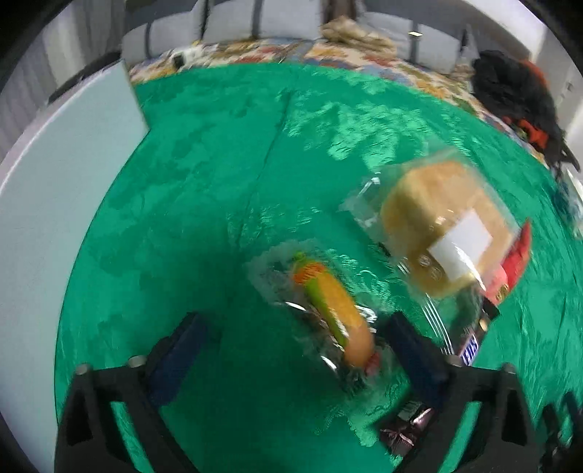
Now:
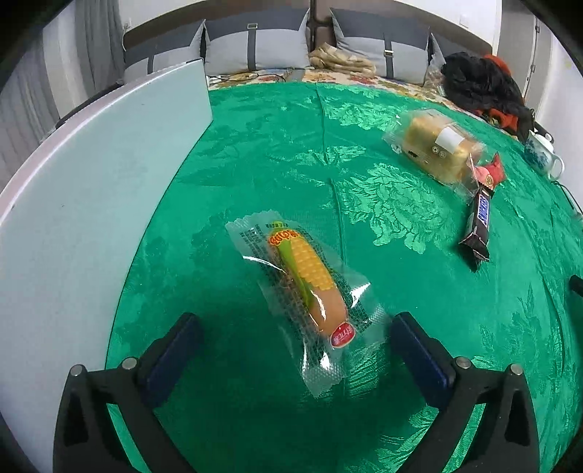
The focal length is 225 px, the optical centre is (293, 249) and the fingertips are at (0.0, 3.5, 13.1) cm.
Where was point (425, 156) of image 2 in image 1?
[405, 260]
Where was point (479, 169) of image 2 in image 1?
[494, 274]
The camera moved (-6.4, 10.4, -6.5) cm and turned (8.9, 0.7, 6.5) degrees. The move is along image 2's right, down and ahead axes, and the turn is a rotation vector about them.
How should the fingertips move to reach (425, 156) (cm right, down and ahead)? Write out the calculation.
Same point in image 1: (405, 260)
Lens distortion: too large to triangulate
Depth by eye ≈ 17.2 cm
Right of the camera ≈ 12.4 cm
Down from the camera ≈ -8.8 cm
Offset = (right, down, depth) − fingertips = (12.4, -8.8, 17.2) − (0.0, 3.5, 13.1) = (12.4, -12.3, 4.1) cm
Would closing now pinch that exact spot? no
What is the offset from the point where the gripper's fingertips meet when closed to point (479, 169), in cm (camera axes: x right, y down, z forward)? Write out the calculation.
Same point in image 1: (494, 274)
Lens distortion: too large to triangulate
Depth by eye ≈ 16.7 cm
Right of the camera ≈ 19.8 cm
Down from the camera ≈ -8.7 cm
Offset = (right, down, depth) − fingertips = (19.8, -8.7, 16.7) − (0.0, 3.5, 13.1) = (19.8, -12.2, 3.6) cm
Would closing now pinch that exact spot? no
